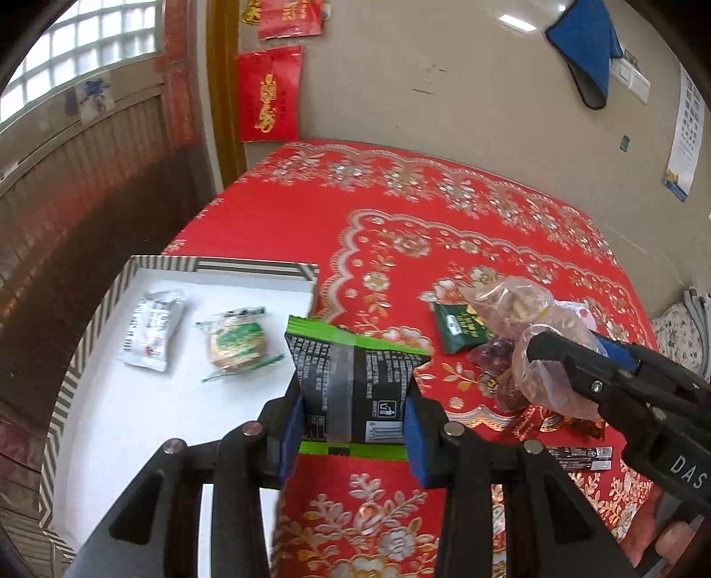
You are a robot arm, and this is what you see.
[request] Would you say the bench at x=284, y=222 is behind the green-and-white round wrapped snack at x=237, y=342, depth-wise, from the camera's view?
[reply] Yes
[request] So which is further, the surface at x=342, y=229 or the white sachet at x=153, y=329?
[reply] That would be the surface at x=342, y=229.
[request] Going by depth from the camera, is the surface at x=497, y=264 the nearer one relative to the surface at x=434, y=527?
[reply] No
[request] how far between the bench at x=284, y=222 and the white sachet at x=153, y=329
[reply] Looks like 21.0 cm.
